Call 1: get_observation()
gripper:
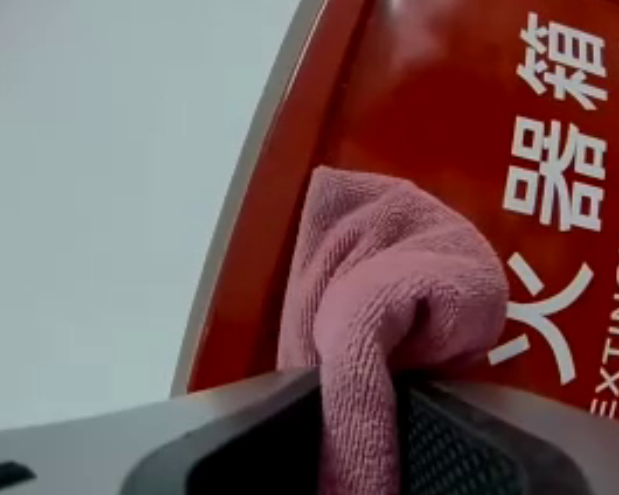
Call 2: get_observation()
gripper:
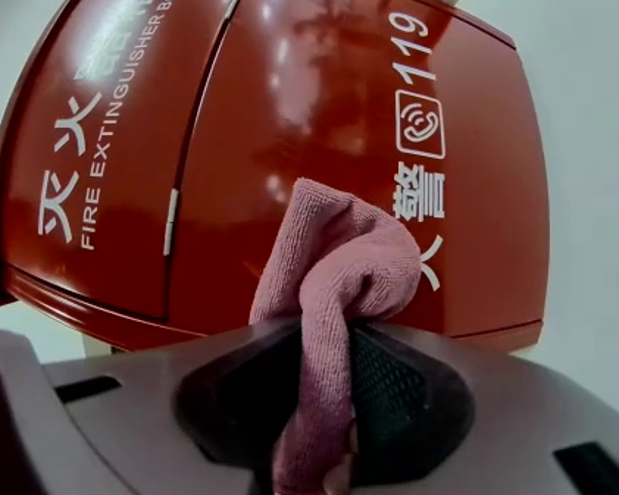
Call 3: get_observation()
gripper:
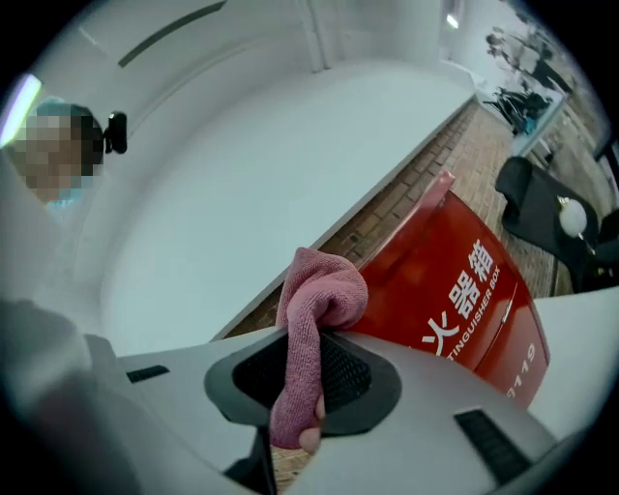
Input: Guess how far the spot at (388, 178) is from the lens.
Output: 19.5 in.
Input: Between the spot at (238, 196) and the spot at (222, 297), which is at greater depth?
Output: The spot at (238, 196).
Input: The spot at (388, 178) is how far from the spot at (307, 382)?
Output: 25.3 in.
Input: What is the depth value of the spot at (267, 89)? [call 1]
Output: 17.2 in.
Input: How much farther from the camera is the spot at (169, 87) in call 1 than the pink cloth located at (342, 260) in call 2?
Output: 13.8 in.
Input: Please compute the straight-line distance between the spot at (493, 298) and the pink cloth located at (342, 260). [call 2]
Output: 5.0 in.
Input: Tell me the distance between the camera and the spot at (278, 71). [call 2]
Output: 4.3 in.
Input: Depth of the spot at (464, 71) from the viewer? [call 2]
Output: 4.6 in.
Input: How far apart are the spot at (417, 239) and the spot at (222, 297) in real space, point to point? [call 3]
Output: 21.6 in.
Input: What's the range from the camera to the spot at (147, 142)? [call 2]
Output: 4.3 in.
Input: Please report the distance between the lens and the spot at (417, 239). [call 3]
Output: 5.7 in.
